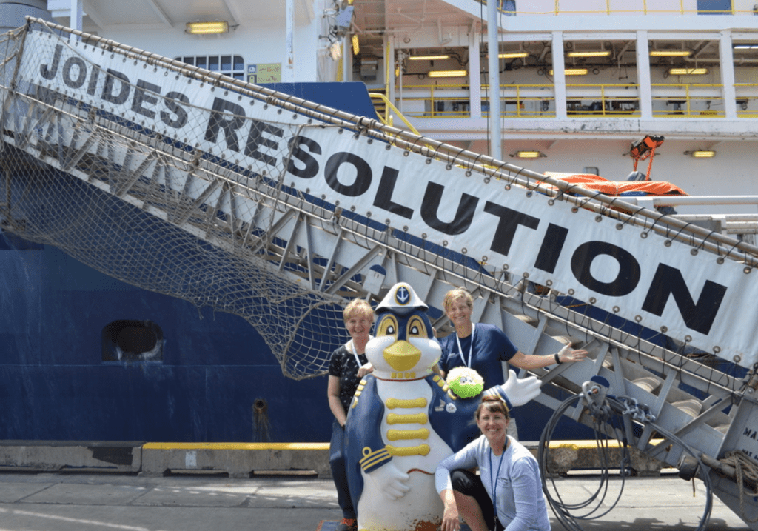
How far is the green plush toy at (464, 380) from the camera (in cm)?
355.5
